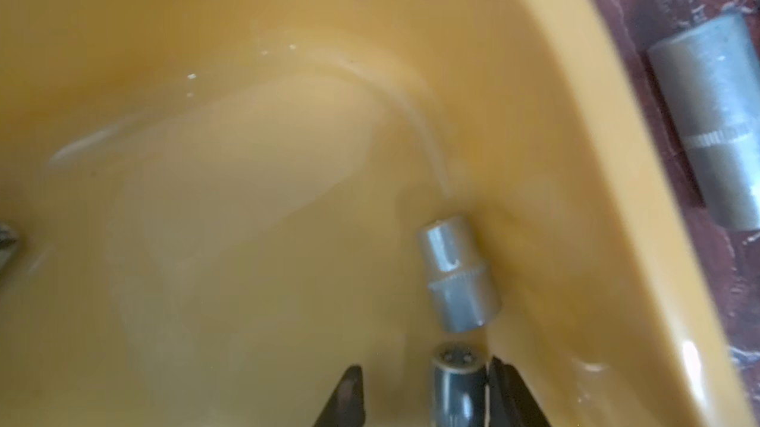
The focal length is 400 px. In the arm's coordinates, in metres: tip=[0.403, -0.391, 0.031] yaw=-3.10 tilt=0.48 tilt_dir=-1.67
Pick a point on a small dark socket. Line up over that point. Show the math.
Small dark socket: pixel (454, 418)
Spot straight below the gripper: (428, 381)
Gap right in the image ~ 0.005 m
Gap up in the image ~ -0.004 m
Image right, in the arm's axes = (cos(yaw), sin(yaw)) = (cos(-3.10), sin(-3.10)) = (-0.999, -0.042)
Image up, in the arm's axes = (-sin(yaw), cos(yaw)) = (0.042, -0.999)
Move = gap right * image right + gap up * image up = 0.005 * (-0.999, -0.042) + (-0.004) * (0.042, -0.999) = (-0.005, 0.004) m
New position = tip + move = (0.403, -0.391) + (-0.005, 0.004) = (0.398, -0.387) m
Length of the move = sqrt((-0.005)**2 + 0.004**2) = 0.006 m
Lined up before moving (within 0.02 m)? 0.006 < 0.02, so yes
